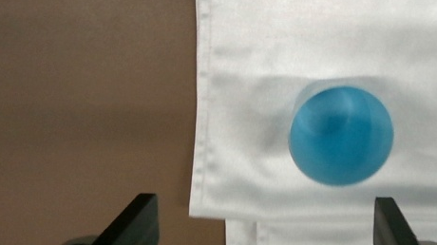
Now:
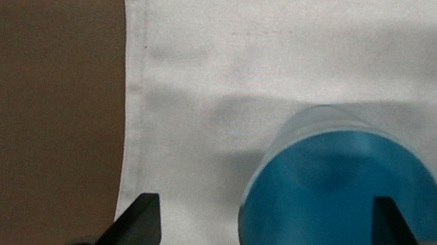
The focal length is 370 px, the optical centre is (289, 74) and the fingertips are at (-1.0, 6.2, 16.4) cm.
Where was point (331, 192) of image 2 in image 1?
[330, 133]
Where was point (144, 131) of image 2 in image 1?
[210, 101]
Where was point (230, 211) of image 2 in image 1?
[267, 149]
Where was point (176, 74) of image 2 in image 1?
[231, 64]
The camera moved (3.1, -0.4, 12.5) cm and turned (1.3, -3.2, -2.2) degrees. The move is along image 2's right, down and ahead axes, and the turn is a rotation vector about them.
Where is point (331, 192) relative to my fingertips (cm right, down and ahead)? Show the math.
Match in image 1: (330, 133)
Lens distortion: small
With the camera's turn undone = (330, 133) rotated by (-1.3, 3.2, 2.2) degrees = (349, 144)
Parallax in y = 144 - 192 = -48 px
Pixels from centre = 144 - 74 = 70 px
Depth = (focal length * move down - pixels from centre * move ahead) / parallax = (370 * (-0.4) - 70 * 12.5) / (-48) = (-148 - 875) / (-48) = -1023 / (-48) = 21.3 cm
Right of the camera = (x - centre x) * depth / focal length = (331 - 289) * 21.3 / 370 = 2.4 cm
Down from the camera = (y - centre y) * depth / focal length = (192 - 74) * 21.3 / 370 = 6.8 cm
From the fingertips = (right, down, depth) - fingertips = (2.4, 6.8, 21.3) - (-1.0, 6.2, 16.4) = (3.4, 0.6, 4.9) cm
Between the fingers? no
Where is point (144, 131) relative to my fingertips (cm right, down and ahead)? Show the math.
Match in image 1: (210, 101)
Lens distortion: small
With the camera's turn undone = (210, 101) rotated by (-1.3, 3.2, 2.2) degrees = (230, 106)
Parallax in x = 230 - 144 = 86 px
Pixels from centre = 230 - 289 = -59 px
Depth = (focal length * move right - pixels from centre * move ahead) / parallax = (370 * 3.1 - (-59) * 12.5) / 86 = (1147 - (-737.5)) / 86 = 1884.5 / 86 = 21.9 cm
Right of the camera = (x - centre x) * depth / focal length = (144 - 289) * 21.9 / 370 = -8.6 cm
Down from the camera = (y - centre y) * depth / focal length = (131 - 74) * 21.9 / 370 = 3.4 cm
From the fingertips = (right, down, depth) - fingertips = (-8.6, 3.4, 21.9) - (-1.0, 6.2, 16.4) = (-7.6, -2.8, 5.5) cm
Between the fingers? no
